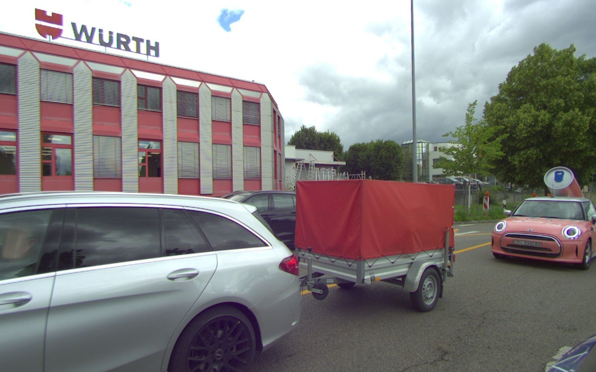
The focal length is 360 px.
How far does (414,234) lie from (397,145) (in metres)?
74.6

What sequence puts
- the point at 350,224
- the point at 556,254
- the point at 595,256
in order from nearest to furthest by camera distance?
the point at 350,224 < the point at 556,254 < the point at 595,256

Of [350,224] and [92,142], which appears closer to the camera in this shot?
[350,224]

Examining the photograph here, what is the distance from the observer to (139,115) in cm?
1852

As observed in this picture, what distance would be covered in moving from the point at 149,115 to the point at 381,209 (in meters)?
17.5

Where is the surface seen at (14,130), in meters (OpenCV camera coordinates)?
(-12.54, -2.35, 15.14)

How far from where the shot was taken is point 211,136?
20966 millimetres

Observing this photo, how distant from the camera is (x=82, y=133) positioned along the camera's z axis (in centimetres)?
1664

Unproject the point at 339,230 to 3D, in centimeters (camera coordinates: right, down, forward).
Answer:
(49, 51, 437)

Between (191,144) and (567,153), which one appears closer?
(191,144)

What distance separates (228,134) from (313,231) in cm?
1808

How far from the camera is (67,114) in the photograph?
1642cm

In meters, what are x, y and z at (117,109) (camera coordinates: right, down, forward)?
(-9.24, -3.77, 17.84)

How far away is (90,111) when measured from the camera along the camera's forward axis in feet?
55.5

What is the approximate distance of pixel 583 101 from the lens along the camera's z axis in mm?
23636

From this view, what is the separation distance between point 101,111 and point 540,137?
26.2 m

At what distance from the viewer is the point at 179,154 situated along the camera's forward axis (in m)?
19.8

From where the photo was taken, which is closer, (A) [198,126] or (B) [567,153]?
(A) [198,126]

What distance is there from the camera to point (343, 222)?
4340 mm

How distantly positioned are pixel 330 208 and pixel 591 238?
6.21 m

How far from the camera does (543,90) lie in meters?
24.7

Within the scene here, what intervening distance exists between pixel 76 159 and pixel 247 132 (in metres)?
9.86

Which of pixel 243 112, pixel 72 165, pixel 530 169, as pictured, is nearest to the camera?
pixel 72 165
